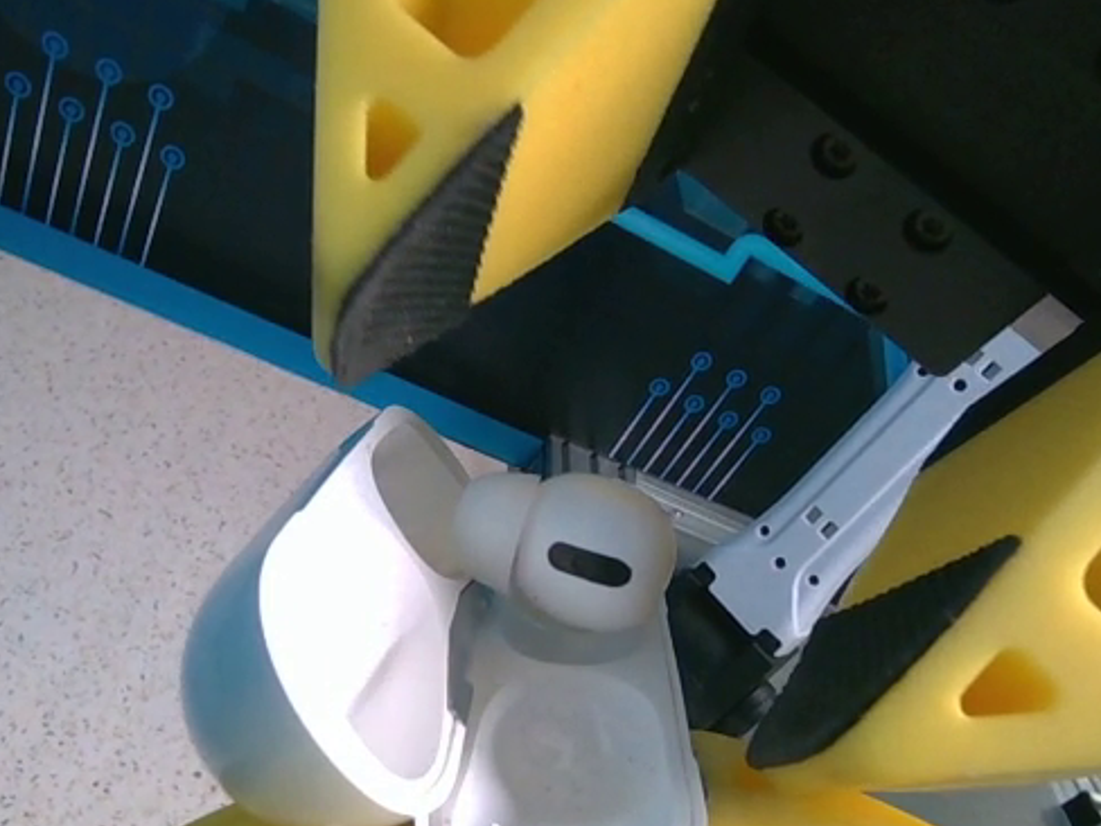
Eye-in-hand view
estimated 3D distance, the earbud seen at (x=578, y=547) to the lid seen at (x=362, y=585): 2.1 cm
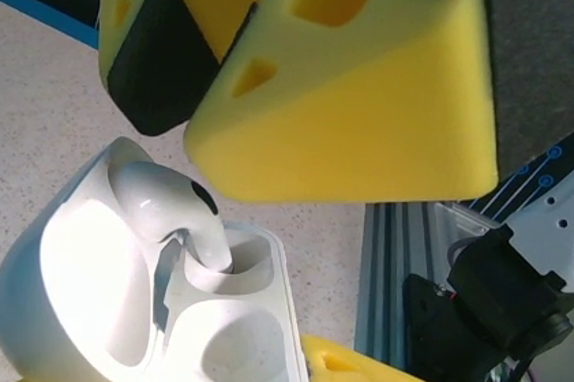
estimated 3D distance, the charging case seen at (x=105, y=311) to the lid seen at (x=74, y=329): 0.7 cm
